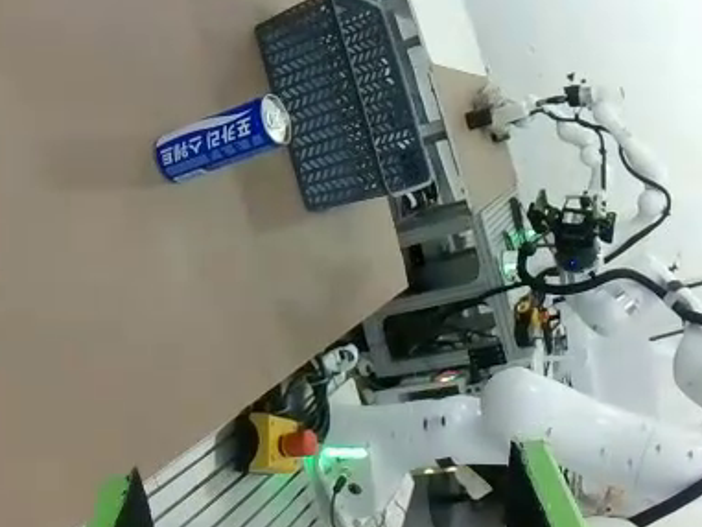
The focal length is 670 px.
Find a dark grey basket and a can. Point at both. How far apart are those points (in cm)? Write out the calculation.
Dark grey basket: at (330, 50), depth: about 82.6 cm
Can: at (253, 128), depth: about 60.8 cm
Difference across the image: about 16.8 cm
Depth difference = 82.6 - 60.8 = 21.8 cm
Straight-line distance = sqrt(difference across the image^2 + depth difference^2) = sqrt(16.8^2 + 21.8^2) = 27.5 cm
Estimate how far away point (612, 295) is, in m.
1.12
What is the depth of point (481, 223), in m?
2.61
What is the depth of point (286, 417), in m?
0.98
